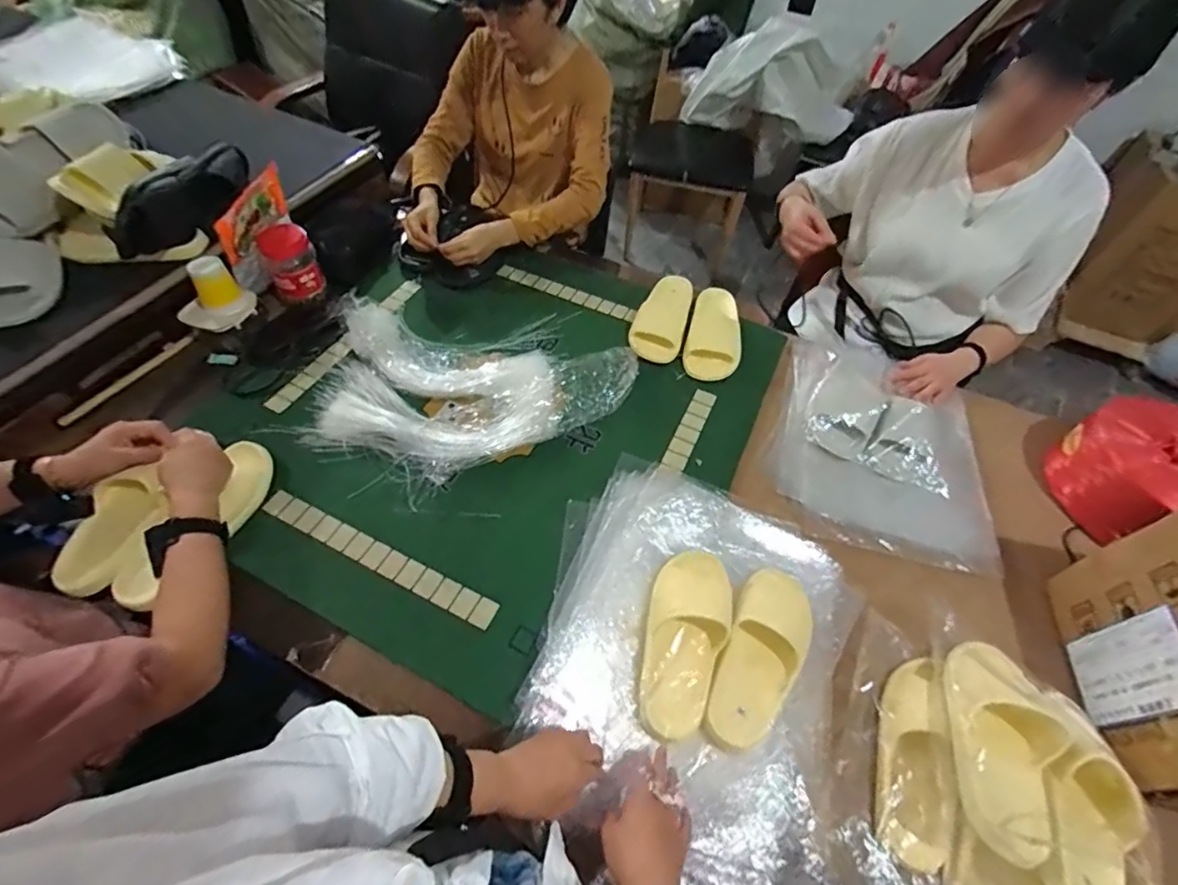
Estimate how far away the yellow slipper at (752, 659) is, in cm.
69.5
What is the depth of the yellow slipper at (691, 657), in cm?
68.5
